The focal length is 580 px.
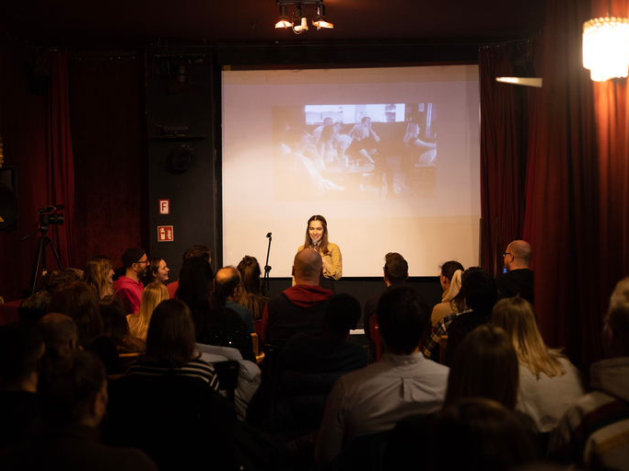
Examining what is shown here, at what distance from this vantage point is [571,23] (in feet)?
9.38

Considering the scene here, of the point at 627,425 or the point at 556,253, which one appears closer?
the point at 627,425

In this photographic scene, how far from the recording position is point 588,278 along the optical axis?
2.78 m

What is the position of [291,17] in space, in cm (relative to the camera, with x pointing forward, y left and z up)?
(611, 24, 228)

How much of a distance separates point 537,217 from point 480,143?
4070 millimetres

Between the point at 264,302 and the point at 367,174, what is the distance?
303cm

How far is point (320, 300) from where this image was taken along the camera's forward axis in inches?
128

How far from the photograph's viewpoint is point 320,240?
19.3 ft

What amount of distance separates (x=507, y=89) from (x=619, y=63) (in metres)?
4.58

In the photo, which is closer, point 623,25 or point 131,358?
point 623,25

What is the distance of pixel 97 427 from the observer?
171 cm

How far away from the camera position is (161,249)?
697cm

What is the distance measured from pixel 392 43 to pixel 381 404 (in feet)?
19.2

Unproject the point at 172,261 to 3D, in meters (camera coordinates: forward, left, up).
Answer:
(6.96, 1.69, -0.31)

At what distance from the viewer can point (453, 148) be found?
6952 mm

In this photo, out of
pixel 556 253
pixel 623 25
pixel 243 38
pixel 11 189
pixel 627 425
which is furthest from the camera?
pixel 243 38

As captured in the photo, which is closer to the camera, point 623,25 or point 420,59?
point 623,25

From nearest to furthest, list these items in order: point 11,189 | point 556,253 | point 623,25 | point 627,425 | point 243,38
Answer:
point 627,425 < point 623,25 < point 556,253 < point 11,189 < point 243,38

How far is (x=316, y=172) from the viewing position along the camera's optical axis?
23.0 ft

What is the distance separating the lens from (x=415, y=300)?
2027 millimetres

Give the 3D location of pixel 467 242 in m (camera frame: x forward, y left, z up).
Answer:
(6.97, -1.83, -0.08)

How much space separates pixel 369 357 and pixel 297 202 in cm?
252

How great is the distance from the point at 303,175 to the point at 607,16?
15.5 feet
